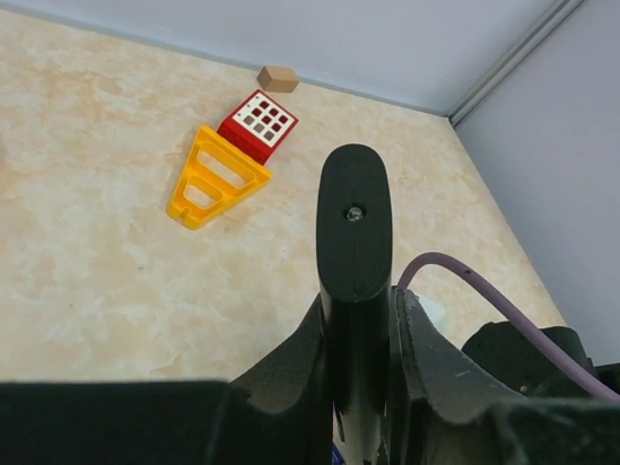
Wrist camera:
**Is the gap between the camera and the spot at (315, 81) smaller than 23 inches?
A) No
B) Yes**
A

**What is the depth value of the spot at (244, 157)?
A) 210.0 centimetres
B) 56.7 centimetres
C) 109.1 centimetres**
B

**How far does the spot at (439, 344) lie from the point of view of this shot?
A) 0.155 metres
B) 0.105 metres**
B

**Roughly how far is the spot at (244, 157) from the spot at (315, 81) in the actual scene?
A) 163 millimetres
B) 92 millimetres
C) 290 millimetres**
C

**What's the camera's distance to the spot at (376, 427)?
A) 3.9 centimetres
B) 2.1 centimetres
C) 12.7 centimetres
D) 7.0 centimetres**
C

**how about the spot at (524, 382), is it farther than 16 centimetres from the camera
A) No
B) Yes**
B

